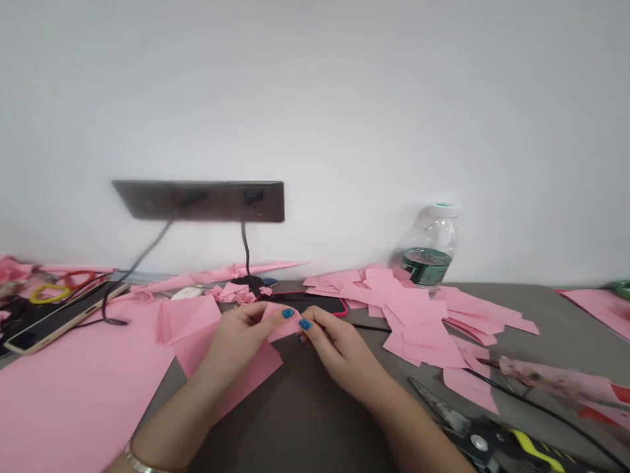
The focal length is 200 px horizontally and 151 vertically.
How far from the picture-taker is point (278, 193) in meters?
0.29

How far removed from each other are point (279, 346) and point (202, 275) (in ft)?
0.68

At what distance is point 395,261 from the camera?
0.39 metres

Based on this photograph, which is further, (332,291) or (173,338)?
(332,291)

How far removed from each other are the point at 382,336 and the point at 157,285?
39.9cm

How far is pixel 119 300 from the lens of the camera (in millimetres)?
318

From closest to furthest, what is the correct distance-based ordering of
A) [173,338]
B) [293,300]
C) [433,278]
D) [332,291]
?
[173,338] → [433,278] → [332,291] → [293,300]

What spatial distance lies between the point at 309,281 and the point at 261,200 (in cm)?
23.7

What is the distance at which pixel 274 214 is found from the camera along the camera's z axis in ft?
1.02

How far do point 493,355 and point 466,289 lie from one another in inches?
6.47

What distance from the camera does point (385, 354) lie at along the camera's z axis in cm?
28.1

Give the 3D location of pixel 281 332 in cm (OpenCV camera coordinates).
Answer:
(-4.0, 14.8, 23.4)

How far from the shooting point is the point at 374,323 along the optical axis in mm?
327

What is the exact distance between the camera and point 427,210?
1.047 ft

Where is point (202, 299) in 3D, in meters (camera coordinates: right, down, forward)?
(-0.193, 0.143, 0.325)

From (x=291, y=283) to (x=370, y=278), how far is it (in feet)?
0.50

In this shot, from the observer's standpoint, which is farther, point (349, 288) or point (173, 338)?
point (349, 288)

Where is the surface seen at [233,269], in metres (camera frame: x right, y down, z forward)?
(-0.148, 0.080, 0.354)

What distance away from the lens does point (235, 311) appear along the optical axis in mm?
236

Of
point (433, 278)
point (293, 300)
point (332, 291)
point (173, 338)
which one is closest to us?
point (173, 338)

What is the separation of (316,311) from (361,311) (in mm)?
135

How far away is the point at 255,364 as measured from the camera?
250mm
